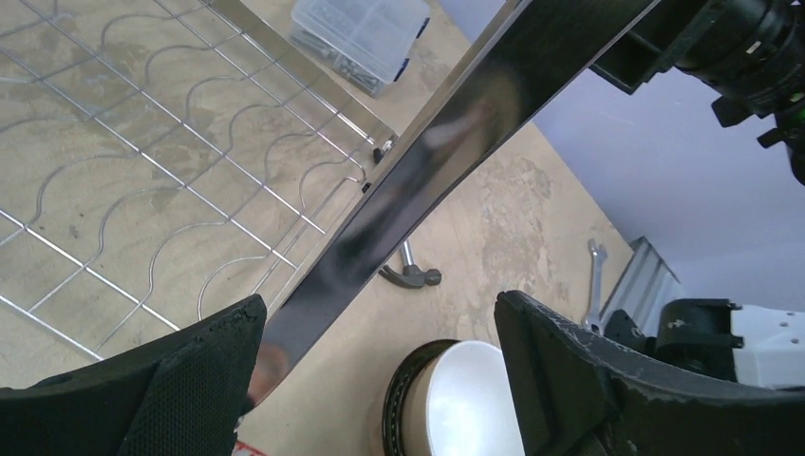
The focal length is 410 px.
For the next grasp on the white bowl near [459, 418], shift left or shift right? right
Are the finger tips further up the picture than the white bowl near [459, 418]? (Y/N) Y
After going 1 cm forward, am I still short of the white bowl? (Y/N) Y
